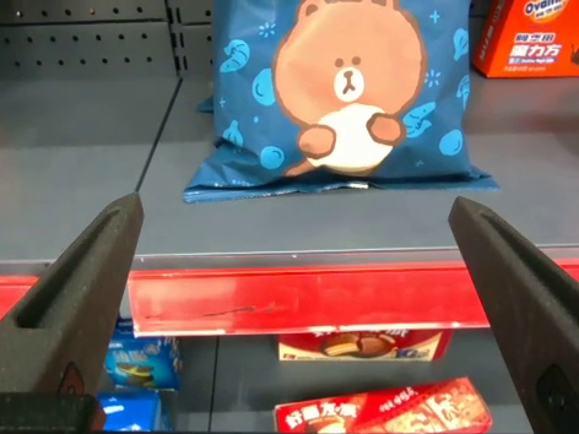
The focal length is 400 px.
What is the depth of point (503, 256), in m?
0.10
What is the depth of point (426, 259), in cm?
23.4
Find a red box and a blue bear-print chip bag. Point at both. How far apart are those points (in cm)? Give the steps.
Red box: at (437, 408), depth ≈ 47.2 cm
Blue bear-print chip bag: at (344, 85), depth ≈ 26.2 cm
Gap across the image ≈ 34.7 cm
Depth gap = 47.2 − 26.2 = 21.0 cm
Distance = √(gap across the image² + depth gap²) = √(34.7² + 21.0²) = 40.6 cm
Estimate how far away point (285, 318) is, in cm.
24.0
